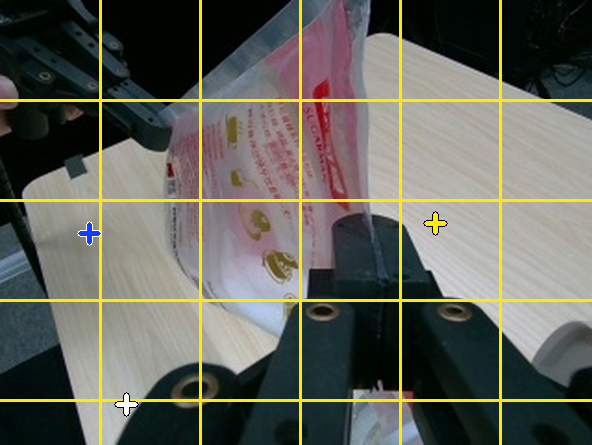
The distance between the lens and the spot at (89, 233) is 45.2 cm.
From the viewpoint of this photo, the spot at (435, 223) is 38.4 cm away.
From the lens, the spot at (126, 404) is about 31.6 cm away.
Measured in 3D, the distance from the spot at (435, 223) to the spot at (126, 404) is 30.6 cm.
